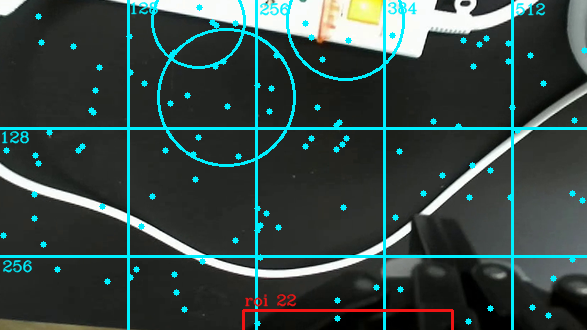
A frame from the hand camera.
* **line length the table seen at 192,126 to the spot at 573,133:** 291 mm
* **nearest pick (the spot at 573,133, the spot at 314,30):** the spot at 314,30
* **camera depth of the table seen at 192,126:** 409 mm
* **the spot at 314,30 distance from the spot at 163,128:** 153 mm
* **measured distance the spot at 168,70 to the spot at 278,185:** 122 mm
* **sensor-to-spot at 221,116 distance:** 401 mm
